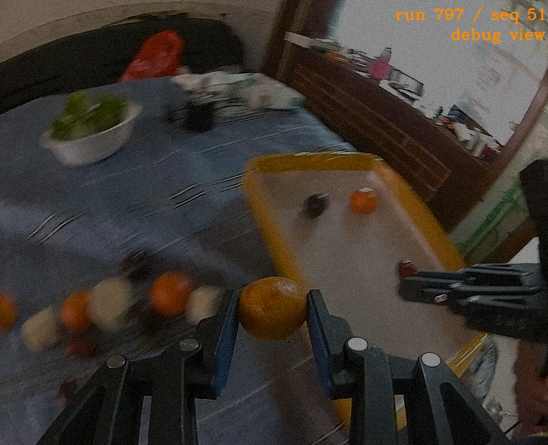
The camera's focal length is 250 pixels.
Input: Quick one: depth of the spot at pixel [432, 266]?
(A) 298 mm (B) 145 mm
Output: A
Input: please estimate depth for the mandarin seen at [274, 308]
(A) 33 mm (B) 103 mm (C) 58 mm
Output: B
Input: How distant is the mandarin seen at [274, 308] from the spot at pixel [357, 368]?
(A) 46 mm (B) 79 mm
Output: A
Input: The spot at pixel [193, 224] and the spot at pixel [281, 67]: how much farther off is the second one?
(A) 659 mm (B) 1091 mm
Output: B
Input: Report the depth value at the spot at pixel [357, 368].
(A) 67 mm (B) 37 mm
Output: A
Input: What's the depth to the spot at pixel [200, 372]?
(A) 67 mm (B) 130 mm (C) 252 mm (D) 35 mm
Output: A
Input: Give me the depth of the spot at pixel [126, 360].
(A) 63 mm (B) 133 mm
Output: A
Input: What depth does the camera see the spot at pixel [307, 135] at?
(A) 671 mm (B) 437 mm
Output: B
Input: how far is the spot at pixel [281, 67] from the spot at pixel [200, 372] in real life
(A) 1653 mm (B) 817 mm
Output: A
